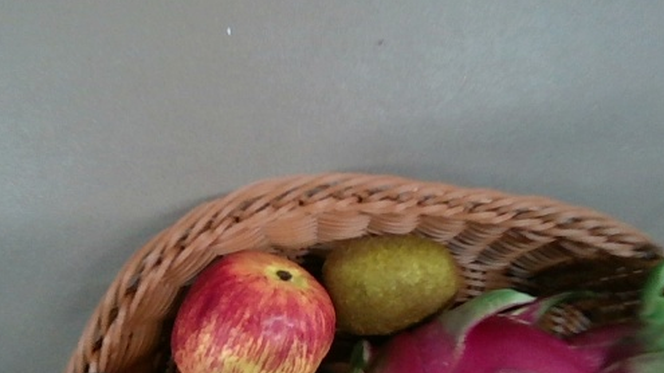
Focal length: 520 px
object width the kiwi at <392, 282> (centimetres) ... 6.1
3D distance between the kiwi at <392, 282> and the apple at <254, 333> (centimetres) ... 6.9
